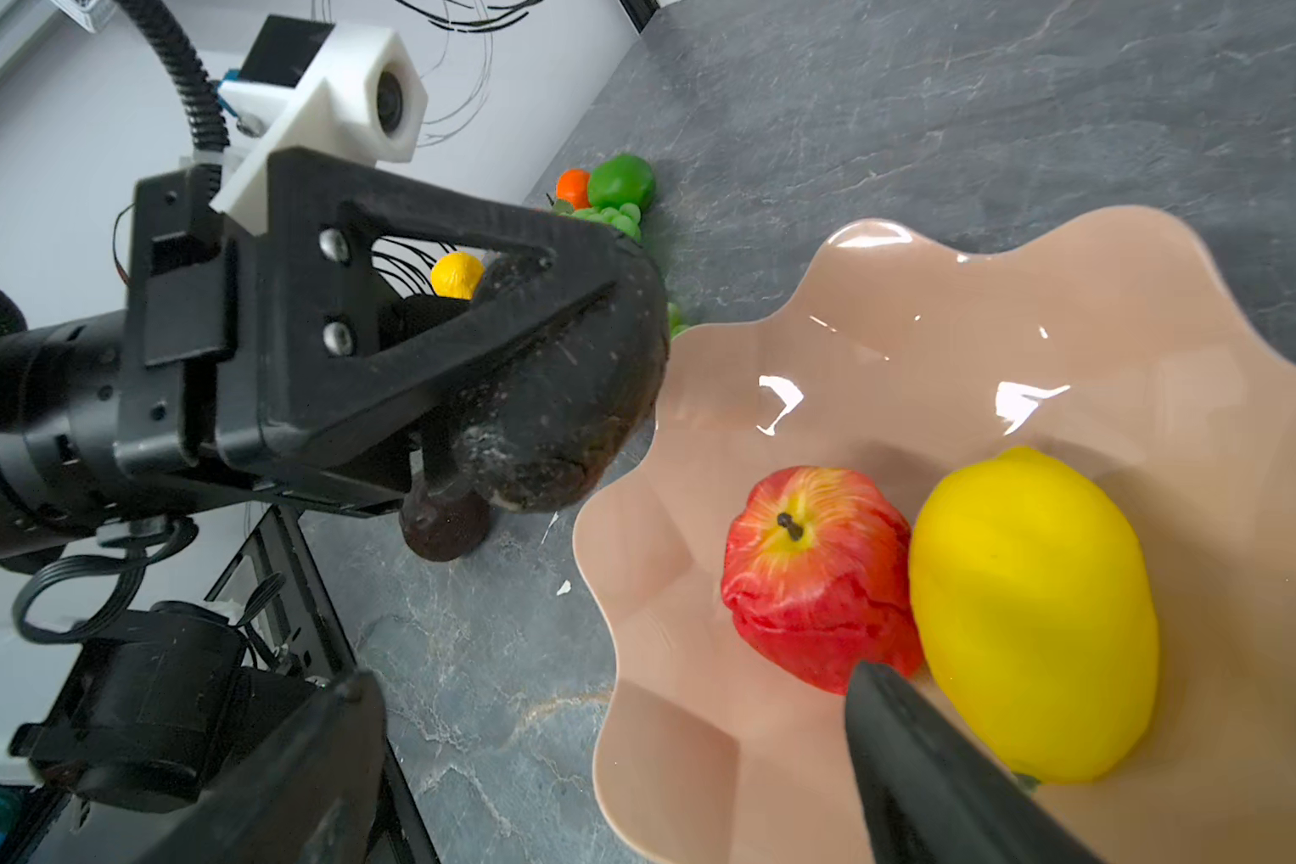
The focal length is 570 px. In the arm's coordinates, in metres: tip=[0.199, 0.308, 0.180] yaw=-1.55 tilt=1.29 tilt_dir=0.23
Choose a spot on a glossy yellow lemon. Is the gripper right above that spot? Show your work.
Glossy yellow lemon: at (1035, 614)
Going straight down, the gripper lands at: (901, 814)
Gap right in the picture ~ 0.064 m
Gap up in the picture ~ 0.029 m
Picture right, in the arm's axes = (cos(yaw), sin(yaw)) = (cos(-1.55), sin(-1.55)) = (0.021, -1.000)
Picture up, in the arm's axes = (-sin(yaw), cos(yaw)) = (1.000, 0.021)
Move = gap right * picture right + gap up * picture up = 0.064 * (0.021, -1.000) + 0.029 * (1.000, 0.021) = (0.030, -0.063) m
New position = tip + move = (0.199, 0.308) + (0.030, -0.063) = (0.229, 0.245) m
Length of the move = sqrt(0.030**2 + (-0.063)**2) = 0.070 m
Lined up (within 0.02 m)? 0.070 >= 0.02, so no
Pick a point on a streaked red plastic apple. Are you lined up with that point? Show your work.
Streaked red plastic apple: at (814, 578)
Going straight down, the gripper lands at: (901, 814)
Gap right in the picture ~ 0.011 m, ignoring height (the point only appears left of the landing spot because of the viewpoint)
Gap up in the picture ~ 0.050 m
Picture right, in the arm's axes = (cos(yaw), sin(yaw)) = (cos(-1.55), sin(-1.55)) = (0.021, -1.000)
Picture up, in the arm's axes = (-sin(yaw), cos(yaw)) = (1.000, 0.021)
Move = gap right * picture right + gap up * picture up = 0.011 * (0.021, -1.000) + 0.050 * (1.000, 0.021) = (0.050, -0.010) m
New position = tip + move = (0.199, 0.308) + (0.050, -0.010) = (0.249, 0.298) m
Length of the move = sqrt(0.050**2 + (-0.010)**2) = 0.051 m
Lined up (within 0.02 m)? 0.051 >= 0.02, so no
